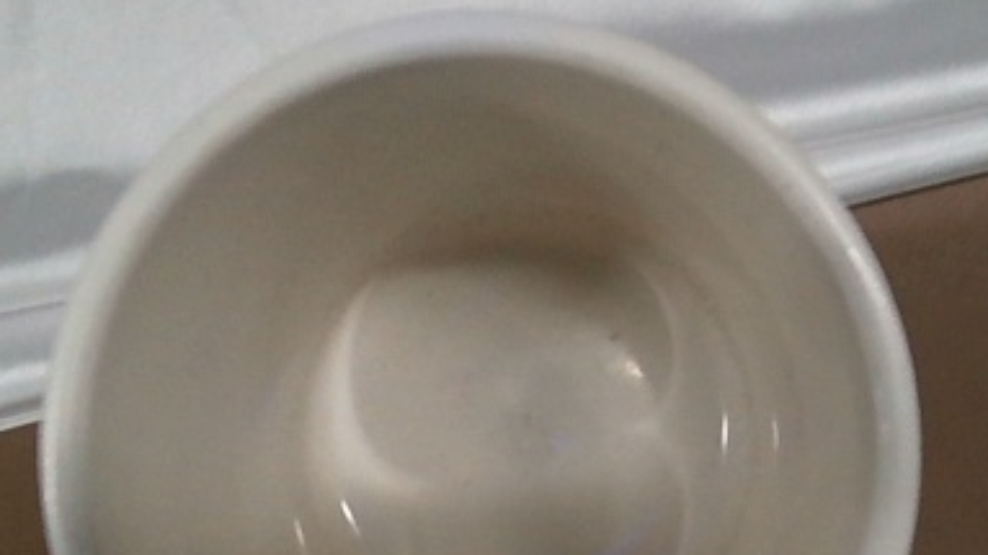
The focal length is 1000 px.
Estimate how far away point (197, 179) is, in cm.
10.9
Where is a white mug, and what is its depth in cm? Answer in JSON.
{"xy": [478, 450], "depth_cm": 17.1}
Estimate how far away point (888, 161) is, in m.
0.267
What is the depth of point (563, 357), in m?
0.170
